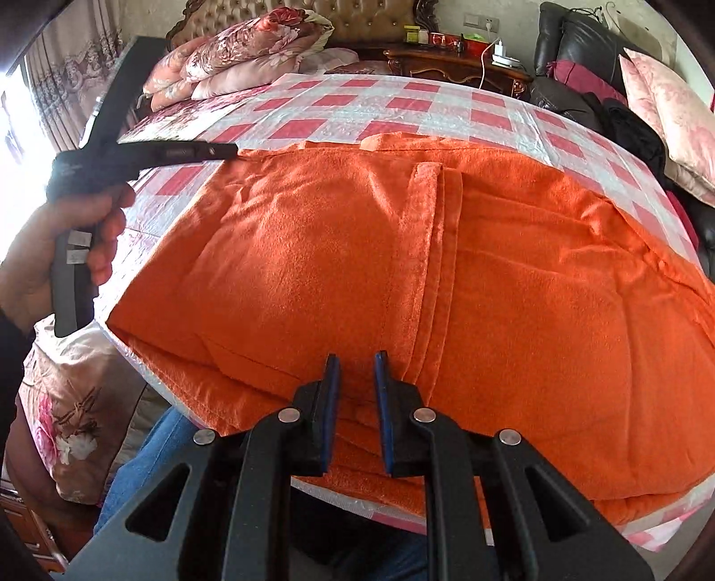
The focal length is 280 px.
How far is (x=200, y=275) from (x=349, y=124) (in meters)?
0.241

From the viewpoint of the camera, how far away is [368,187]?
0.181 m

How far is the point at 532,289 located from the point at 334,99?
1.274 ft

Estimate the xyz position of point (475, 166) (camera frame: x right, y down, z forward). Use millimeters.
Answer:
(89, -102, 182)

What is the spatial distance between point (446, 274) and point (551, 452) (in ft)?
0.369

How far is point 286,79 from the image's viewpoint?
458 mm

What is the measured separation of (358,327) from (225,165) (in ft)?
0.677

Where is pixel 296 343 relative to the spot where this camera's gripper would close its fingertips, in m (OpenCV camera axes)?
(-0.033, -0.014, 0.005)

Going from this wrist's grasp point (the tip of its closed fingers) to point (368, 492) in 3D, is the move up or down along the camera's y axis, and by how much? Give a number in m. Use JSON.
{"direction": "down", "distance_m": 0.047}

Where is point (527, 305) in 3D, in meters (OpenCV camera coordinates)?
(0.095, 0.004, 0.136)

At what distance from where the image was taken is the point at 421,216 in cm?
16.3

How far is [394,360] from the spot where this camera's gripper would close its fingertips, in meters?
0.017

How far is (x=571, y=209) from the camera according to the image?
159 millimetres

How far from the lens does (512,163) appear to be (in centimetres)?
17.2

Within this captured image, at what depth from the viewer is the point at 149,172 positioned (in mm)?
305

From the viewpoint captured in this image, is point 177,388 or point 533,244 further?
point 533,244

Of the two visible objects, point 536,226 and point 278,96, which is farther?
point 278,96

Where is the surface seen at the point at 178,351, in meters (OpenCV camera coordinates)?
(-0.109, 0.032, 0.137)

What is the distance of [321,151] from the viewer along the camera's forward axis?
0.671 feet

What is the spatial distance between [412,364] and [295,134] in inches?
11.46

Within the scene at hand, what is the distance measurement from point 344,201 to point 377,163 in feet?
0.145

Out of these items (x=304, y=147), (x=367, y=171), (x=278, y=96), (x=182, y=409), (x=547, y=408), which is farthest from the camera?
(x=278, y=96)

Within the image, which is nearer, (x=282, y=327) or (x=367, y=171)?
(x=282, y=327)

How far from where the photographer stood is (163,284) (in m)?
0.160

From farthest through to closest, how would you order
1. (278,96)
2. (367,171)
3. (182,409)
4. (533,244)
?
(278,96)
(367,171)
(533,244)
(182,409)

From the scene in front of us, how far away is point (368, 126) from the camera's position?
0.273m

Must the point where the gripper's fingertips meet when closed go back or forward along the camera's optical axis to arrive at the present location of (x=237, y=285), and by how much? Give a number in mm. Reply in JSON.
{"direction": "forward", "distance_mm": 30}
